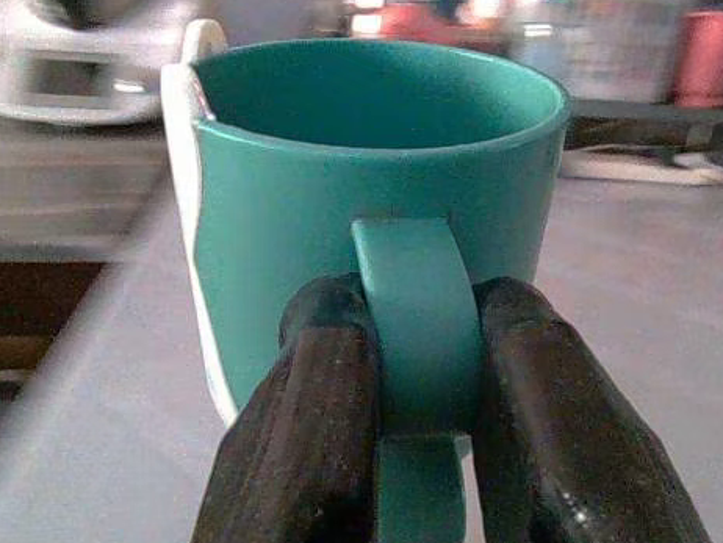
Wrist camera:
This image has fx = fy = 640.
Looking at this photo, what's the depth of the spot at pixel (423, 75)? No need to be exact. 7 in
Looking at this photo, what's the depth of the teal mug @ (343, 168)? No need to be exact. 4 in
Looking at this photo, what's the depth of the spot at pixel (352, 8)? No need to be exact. 31 in
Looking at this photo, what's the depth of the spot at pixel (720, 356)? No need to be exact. 14 in
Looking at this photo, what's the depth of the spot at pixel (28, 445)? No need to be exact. 10 in
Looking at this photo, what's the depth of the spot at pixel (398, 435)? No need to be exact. 3 in
